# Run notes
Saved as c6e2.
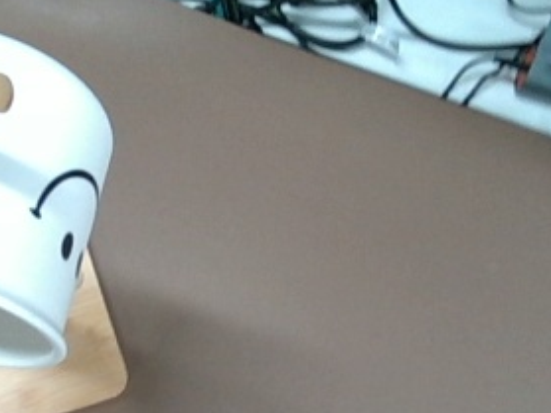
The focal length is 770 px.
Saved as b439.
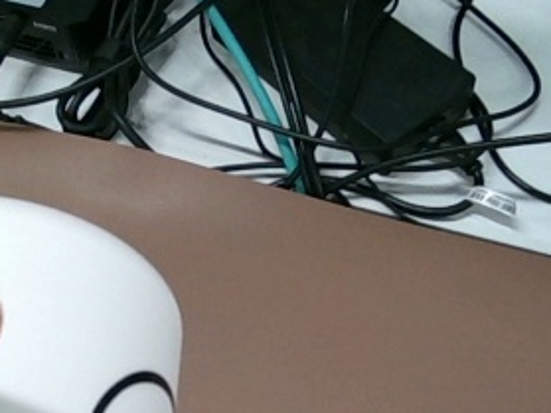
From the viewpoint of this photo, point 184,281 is 46.6 cm away.
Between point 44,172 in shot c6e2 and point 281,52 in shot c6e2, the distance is 36.5 cm.
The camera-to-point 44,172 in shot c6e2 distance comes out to 22.9 cm.
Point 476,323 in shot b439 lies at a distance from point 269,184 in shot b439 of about 15.4 cm.
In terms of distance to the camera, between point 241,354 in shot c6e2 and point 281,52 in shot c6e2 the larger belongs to point 281,52 in shot c6e2.
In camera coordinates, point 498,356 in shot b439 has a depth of 44.4 cm.
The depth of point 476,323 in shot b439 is 45.5 cm.
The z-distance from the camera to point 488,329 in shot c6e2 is 52.3 cm.
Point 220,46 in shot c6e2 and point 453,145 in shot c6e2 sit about 18.0 cm from each other.
